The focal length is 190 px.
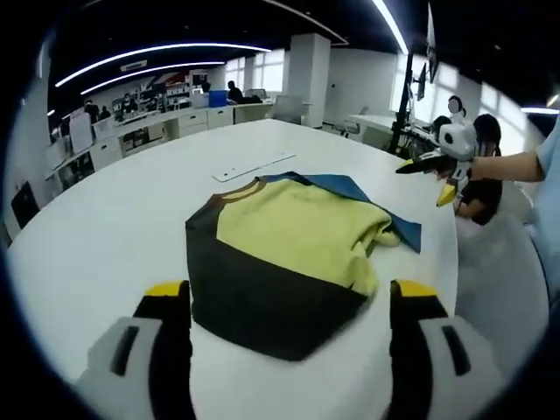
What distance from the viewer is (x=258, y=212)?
34.9 cm

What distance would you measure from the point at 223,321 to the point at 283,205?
0.250 m

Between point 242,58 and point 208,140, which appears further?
point 242,58

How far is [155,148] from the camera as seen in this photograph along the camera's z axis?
694 mm

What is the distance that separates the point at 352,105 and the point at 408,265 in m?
5.197

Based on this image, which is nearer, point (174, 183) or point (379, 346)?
point (379, 346)

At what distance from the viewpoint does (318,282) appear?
0.199 metres

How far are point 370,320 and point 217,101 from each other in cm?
280.9

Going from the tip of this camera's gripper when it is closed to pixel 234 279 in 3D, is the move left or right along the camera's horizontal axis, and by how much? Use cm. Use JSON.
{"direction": "left", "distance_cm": 6.7}

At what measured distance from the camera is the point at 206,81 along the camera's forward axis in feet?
12.934

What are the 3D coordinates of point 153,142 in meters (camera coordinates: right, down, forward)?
(-3.139, -1.481, 3.270)

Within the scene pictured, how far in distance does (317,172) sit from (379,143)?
82.47 inches

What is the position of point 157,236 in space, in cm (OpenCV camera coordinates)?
(-24.4, 5.8, 27.6)

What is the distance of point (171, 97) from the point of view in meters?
4.198

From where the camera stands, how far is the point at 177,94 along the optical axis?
430.6 centimetres

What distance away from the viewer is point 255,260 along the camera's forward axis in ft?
0.808

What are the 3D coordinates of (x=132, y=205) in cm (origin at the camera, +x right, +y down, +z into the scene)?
(-39.0, -0.1, 34.0)

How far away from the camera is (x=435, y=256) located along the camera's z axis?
0.274 metres

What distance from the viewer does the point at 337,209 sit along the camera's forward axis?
362 millimetres

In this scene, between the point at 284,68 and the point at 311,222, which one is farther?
the point at 284,68

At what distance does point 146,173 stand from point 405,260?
0.743 meters

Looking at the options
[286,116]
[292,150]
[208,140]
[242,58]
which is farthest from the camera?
[242,58]

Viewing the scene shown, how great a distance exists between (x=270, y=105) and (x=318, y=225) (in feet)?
9.964

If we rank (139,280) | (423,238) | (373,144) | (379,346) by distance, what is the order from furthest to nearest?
(373,144) > (423,238) > (139,280) > (379,346)

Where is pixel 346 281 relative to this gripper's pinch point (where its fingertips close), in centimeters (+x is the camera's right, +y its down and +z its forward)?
(7.0, 3.7, 7.0)

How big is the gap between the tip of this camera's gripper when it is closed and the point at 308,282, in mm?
93

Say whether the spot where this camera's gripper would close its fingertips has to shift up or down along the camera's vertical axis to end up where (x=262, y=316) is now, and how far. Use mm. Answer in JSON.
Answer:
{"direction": "down", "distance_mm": 74}
